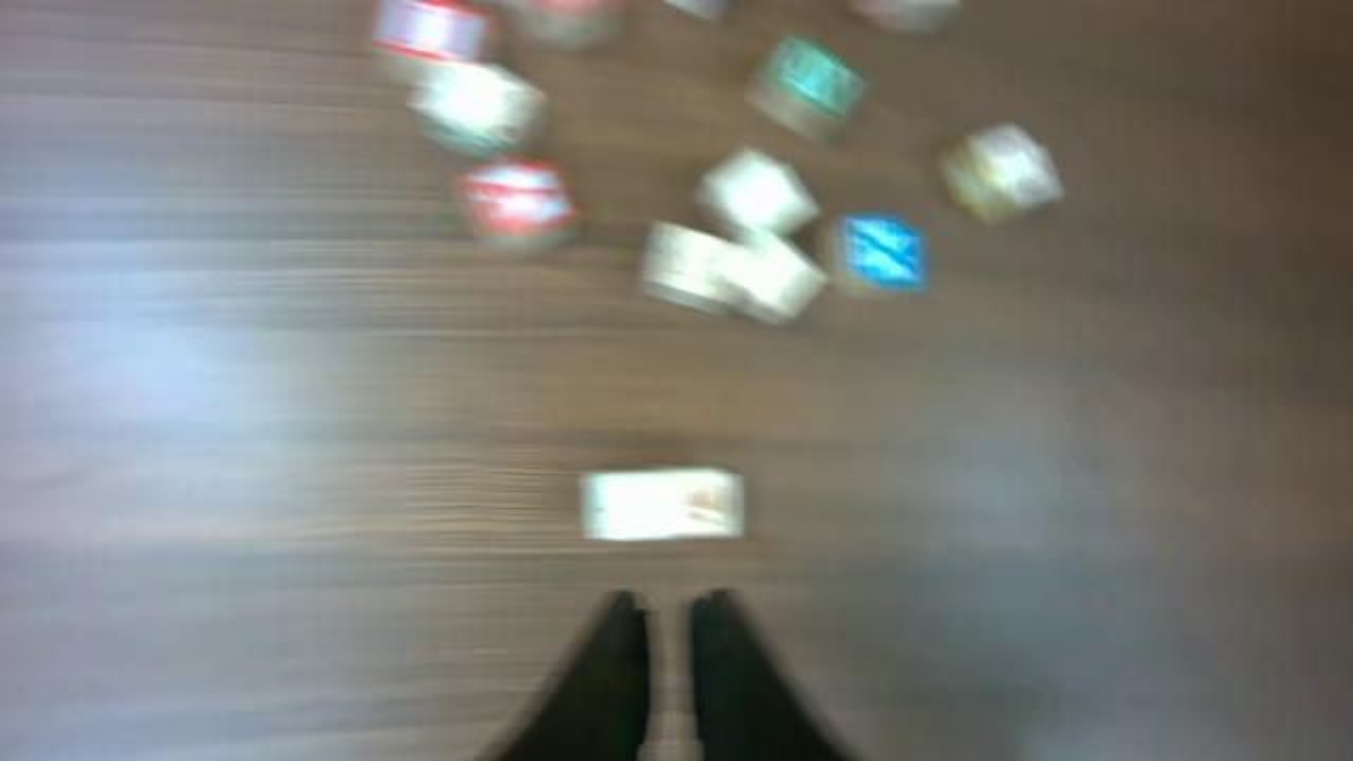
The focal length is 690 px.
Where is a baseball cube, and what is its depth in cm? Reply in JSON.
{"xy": [679, 504], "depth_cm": 31.5}
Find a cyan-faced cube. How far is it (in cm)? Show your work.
Position in the image: (806, 91)
Opposite edges: (768, 65), (849, 115)
Size in the image = √((849 − 768)² + (115 − 65)²) = 95 px
Physical size ≈ 5.3 cm
Depth = focal length × physical size / size in the image = 690 × 5.3 / 95 = 38.5 cm
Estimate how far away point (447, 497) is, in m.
0.328
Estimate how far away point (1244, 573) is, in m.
0.407
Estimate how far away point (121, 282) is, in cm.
31.3
